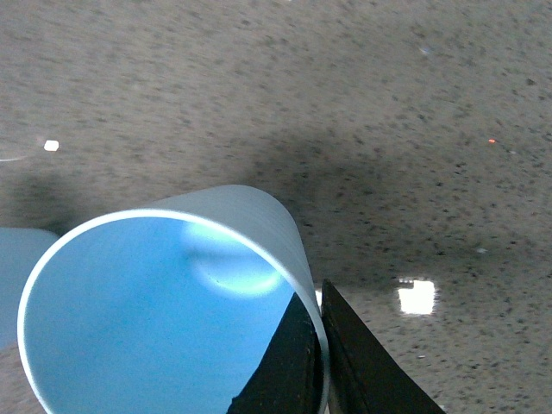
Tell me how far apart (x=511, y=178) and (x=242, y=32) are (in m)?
0.150

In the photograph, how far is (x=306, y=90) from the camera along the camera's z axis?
0.567 feet

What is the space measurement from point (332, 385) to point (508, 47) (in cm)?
16.6

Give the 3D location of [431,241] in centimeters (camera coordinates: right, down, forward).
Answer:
(7.4, 1.5, 16.4)

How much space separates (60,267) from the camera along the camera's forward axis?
3.46 inches

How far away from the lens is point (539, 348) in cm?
15.6

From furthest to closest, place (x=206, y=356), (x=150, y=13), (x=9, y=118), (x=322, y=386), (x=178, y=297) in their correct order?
1. (x=9, y=118)
2. (x=150, y=13)
3. (x=178, y=297)
4. (x=206, y=356)
5. (x=322, y=386)

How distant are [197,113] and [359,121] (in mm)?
86

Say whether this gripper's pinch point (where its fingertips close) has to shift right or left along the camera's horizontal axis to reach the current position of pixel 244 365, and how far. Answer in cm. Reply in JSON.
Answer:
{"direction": "left", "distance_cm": 2.0}

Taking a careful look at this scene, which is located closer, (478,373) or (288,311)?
(288,311)

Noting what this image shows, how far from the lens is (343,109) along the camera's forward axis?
0.556ft

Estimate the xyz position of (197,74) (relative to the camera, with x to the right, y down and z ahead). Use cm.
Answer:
(-4.2, -7.4, 18.5)

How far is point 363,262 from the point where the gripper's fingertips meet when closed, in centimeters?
7.8

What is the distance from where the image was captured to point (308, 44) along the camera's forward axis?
17.2cm

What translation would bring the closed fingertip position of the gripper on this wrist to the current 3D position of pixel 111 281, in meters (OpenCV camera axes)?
(-0.063, 0.001, 0.015)

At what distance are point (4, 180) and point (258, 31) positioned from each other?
0.594 feet

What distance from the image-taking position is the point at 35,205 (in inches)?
8.23

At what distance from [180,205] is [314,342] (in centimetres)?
4.4

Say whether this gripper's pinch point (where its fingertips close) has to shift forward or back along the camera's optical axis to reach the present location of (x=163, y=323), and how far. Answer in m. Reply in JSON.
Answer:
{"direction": "forward", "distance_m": 0.037}

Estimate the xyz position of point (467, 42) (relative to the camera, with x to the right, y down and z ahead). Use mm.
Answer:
(88, -78, 158)

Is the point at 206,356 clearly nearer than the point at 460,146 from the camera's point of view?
Yes

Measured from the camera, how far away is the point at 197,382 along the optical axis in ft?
0.391

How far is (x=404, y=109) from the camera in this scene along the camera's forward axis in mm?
164

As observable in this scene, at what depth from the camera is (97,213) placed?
0.201 meters

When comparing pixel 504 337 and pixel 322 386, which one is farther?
pixel 504 337

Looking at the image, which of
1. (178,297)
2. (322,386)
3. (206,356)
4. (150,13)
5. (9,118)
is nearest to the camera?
(322,386)

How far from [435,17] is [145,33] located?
151mm
